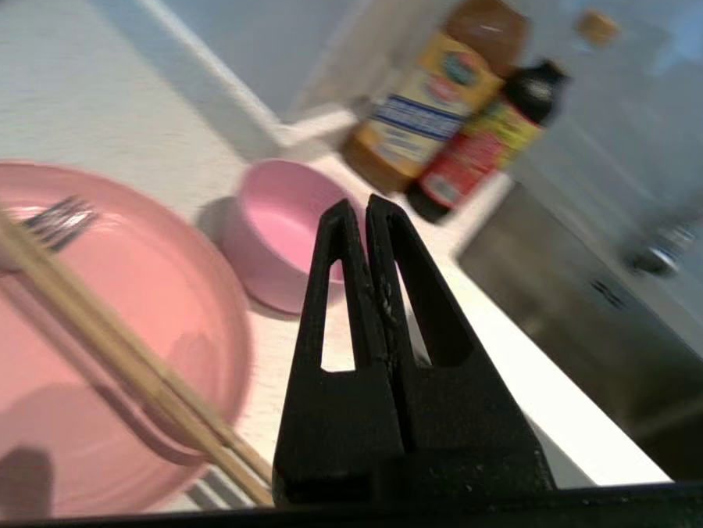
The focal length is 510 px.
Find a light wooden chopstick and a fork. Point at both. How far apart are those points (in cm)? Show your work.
Light wooden chopstick: at (169, 397), depth ≈ 24.8 cm
Fork: at (58, 224), depth ≈ 28.5 cm
Offset across the image ≈ 11.6 cm
Depth offset = 28.5 - 24.8 = 3.7 cm
Total distance = √(offset across the image² + depth offset²) = √(11.6² + 3.7²) = 12.2 cm
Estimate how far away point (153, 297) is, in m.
0.29
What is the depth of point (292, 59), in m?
0.41
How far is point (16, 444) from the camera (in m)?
0.21
